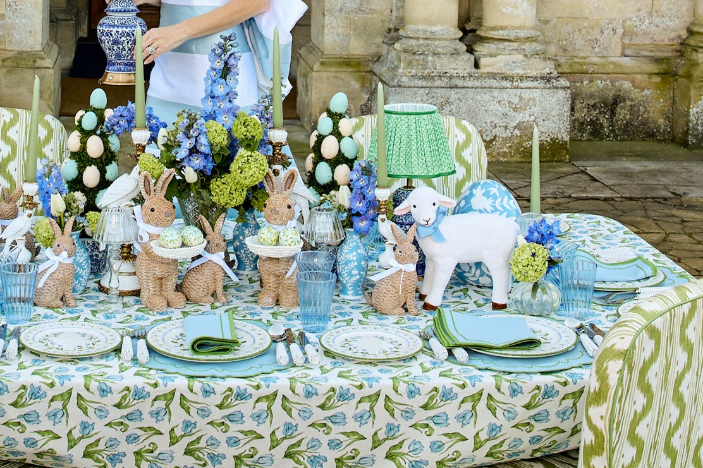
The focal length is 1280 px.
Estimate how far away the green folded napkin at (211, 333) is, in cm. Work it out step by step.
Endpoints: (184, 337), (235, 328)
Physical span ≈ 11.7 cm
Span in pixels = √((235 - 184)² + (337 - 328)²) = 52 px
Distance from the camera = focal length · physical span / span in pixels = 1280 · 11.7 / 52 = 288.0 cm
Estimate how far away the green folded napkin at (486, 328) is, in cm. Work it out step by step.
Endpoints: (433, 328), (539, 341)
Physical span ≈ 24.6 cm
Span in pixels = √((539 - 433)² + (341 - 328)²) = 107 px
Distance from the camera = focal length · physical span / span in pixels = 1280 · 24.6 / 107 = 294.3 cm
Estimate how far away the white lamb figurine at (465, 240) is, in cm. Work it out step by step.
Endpoints: (415, 189), (504, 306)
Physical span ≈ 36.1 cm
Span in pixels = √((504 - 415)² + (306 - 189)²) = 147 px
Distance from the camera = focal length · physical span / span in pixels = 1280 · 36.1 / 147 = 314.3 cm
